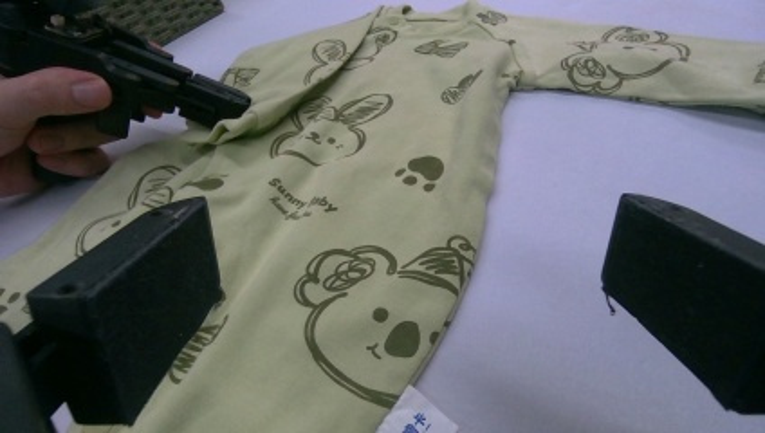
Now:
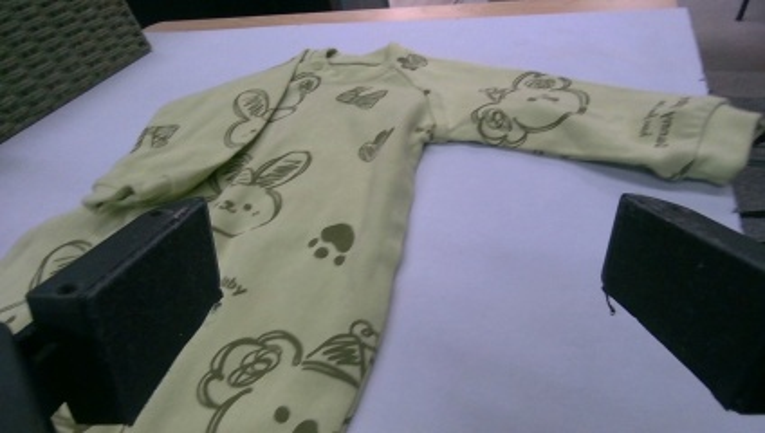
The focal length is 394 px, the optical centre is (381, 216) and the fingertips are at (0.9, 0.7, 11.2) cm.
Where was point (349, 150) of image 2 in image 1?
[431, 94]
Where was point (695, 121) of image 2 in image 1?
out of view
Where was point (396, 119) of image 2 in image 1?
[482, 64]
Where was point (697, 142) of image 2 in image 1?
out of view
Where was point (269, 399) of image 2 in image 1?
[366, 302]
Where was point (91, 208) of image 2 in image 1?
[184, 143]
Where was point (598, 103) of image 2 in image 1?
[700, 55]
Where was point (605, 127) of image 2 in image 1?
[711, 74]
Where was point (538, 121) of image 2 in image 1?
[635, 68]
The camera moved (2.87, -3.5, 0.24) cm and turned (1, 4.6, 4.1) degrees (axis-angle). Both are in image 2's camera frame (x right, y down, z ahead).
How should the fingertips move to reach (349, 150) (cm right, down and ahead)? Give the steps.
In image 1: (431, 94)
Lens distortion: small
Corrected for the turn = (431, 94) rotated by (-1, -4.6, -4.1) degrees = (390, 100)
Parallax in y = 100 - 150 = -50 px
Pixels from centre = 100 - 216 = -116 px
Depth = (focal length × move down - pixels from centre × move ahead) / parallax = (394 × (-3.5) - (-116) × 0.24) / (-50) = (-1379 - (-27.84)) / (-50) = -1351.16 / (-50) = 27.0 cm
Right of the camera = (x - centre x) × depth / focal length = (349 - 381) × 27.0 / 394 = -2.2 cm
Down from the camera = (y - centre y) × depth / focal length = (150 - 216) × 27.0 / 394 = -4.5 cm
Offset = (right, down, depth) - fingertips = (-2.2, -4.5, 27.0) - (0.9, 0.7, 11.2) = (-3.1, -5.2, 15.8) cm
If I closed now, would that point be between the fingertips? no
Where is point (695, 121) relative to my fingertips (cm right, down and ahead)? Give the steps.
In image 1: out of view, so can't triangulate
Estimated depth ≈ 21.0 cm
Right of the camera ≈ 16.9 cm
Down from the camera ≈ -5.1 cm
Offset = (right, down, depth) - fingertips = (16.9, -5.1, 21.0) - (0.9, 0.7, 11.2) = (16.0, -5.8, 9.8) cm
If I closed now, would that point be between the fingertips? no
